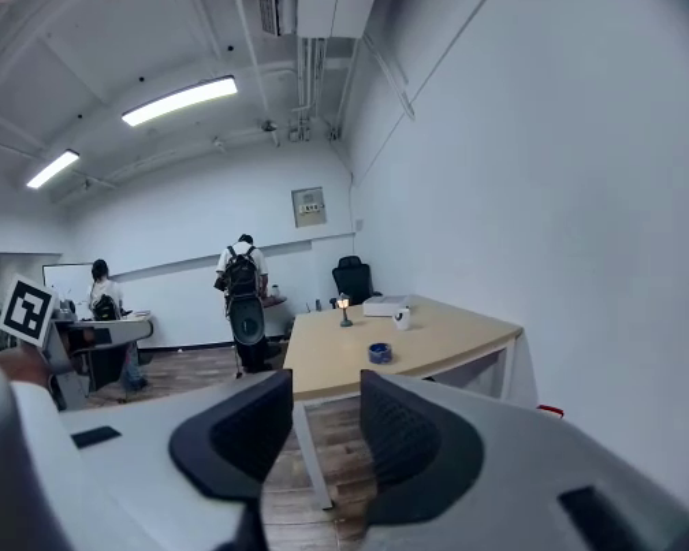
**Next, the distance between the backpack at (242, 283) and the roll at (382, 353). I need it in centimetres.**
149.4

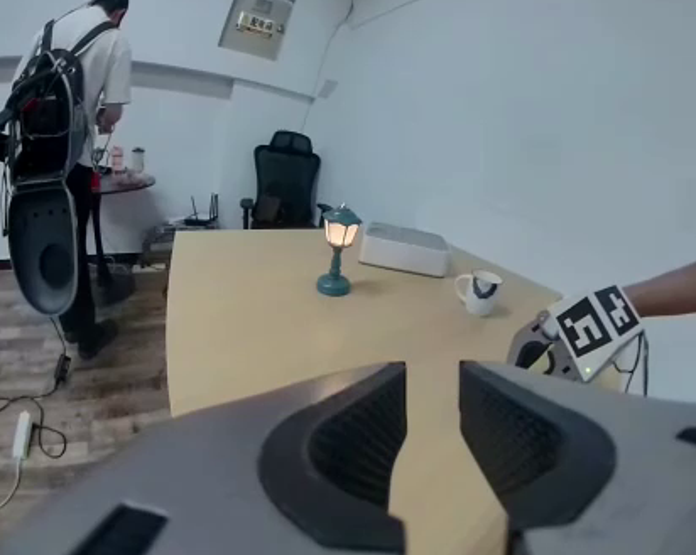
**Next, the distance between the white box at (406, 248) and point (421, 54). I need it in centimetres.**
118.1

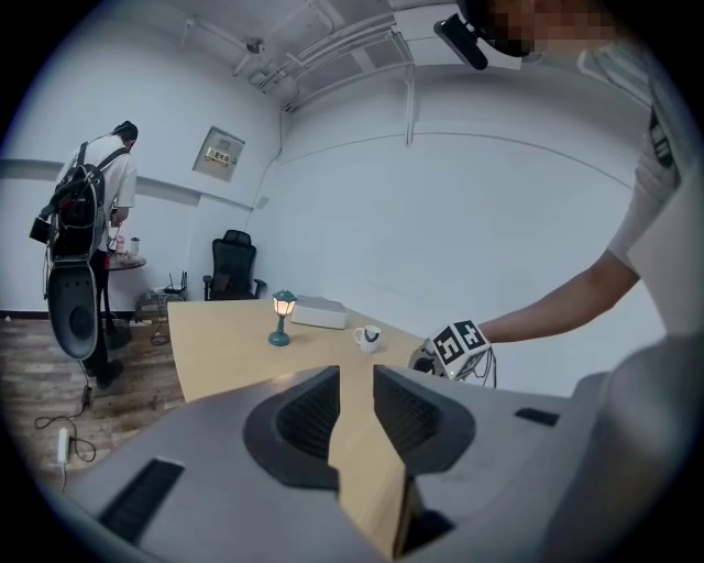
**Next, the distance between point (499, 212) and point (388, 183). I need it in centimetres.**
74.0

